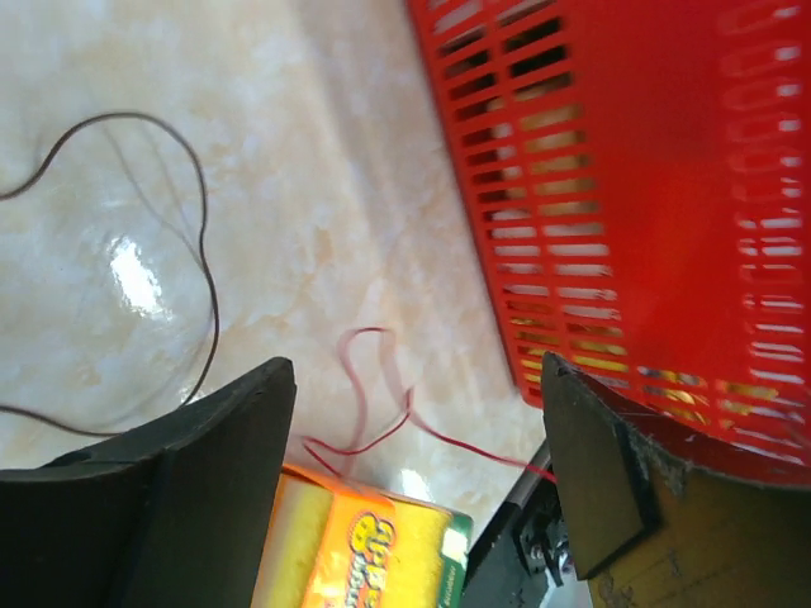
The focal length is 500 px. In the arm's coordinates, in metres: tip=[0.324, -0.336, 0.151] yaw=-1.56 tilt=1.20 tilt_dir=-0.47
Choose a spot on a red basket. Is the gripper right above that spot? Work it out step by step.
Red basket: at (629, 142)
Spot straight below the gripper: (209, 364)
Gap right in the picture ≈ 0.170 m
Gap up in the picture ≈ 0.125 m
Picture right, in the arm's axes = (cos(yaw), sin(yaw)) = (cos(-1.56), sin(-1.56)) = (0.011, -1.000)
Picture up, in the arm's axes = (-sin(yaw), cos(yaw)) = (1.000, 0.011)
Move = gap right × picture right + gap up × picture up = 0.170 × (0.011, -1.000) + 0.125 × (1.000, 0.011) = (0.127, -0.169) m
Target = tip + move = (0.324, -0.336) + (0.127, -0.169) = (0.451, -0.505) m
Length of the move = √(0.127² + (-0.169)²) = 0.211 m
Lined up (within 0.02 m)? 0.211 ≥ 0.02, so no
